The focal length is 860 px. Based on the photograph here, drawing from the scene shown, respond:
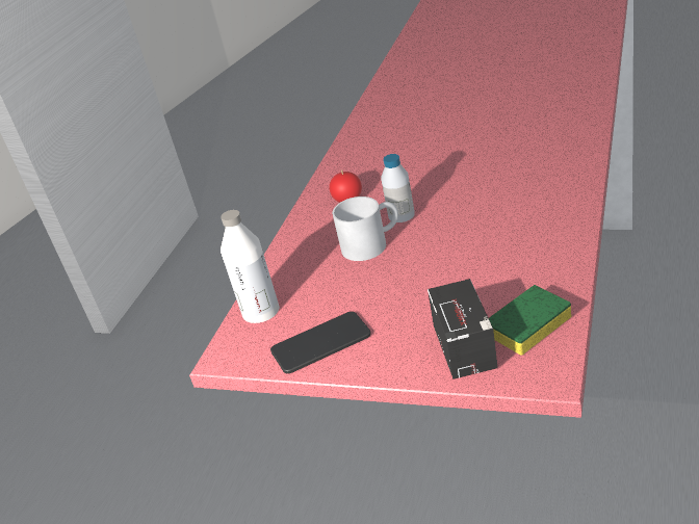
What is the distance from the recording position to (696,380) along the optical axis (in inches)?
92.75

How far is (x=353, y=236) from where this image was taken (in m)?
1.506

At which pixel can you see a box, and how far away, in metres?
(463, 329), 1.214 metres

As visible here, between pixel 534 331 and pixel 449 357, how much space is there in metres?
0.137

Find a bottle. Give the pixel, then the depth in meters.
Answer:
[248,270], 1.383 meters

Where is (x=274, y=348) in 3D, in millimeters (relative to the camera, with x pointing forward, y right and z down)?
(1368, -120, 138)

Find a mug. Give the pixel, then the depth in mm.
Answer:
[363,232], 1500 mm

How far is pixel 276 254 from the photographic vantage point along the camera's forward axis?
5.263 ft

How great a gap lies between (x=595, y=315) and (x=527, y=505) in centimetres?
75.5

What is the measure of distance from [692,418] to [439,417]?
681 mm

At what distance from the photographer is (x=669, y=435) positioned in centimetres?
222.0

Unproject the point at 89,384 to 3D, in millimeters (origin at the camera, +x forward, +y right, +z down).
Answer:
(2847, -852, 401)

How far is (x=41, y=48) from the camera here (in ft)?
8.798

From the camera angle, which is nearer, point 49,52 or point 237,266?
point 237,266

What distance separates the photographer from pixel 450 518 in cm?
214.4

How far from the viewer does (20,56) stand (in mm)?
2598

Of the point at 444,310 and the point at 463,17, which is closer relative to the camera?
the point at 444,310

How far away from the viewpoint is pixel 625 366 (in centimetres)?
244.9

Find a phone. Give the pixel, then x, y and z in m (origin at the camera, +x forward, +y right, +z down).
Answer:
[319,342], at (1.360, -0.047, 0.128)

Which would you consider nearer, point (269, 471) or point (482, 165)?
point (482, 165)

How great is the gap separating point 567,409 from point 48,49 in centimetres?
215.8
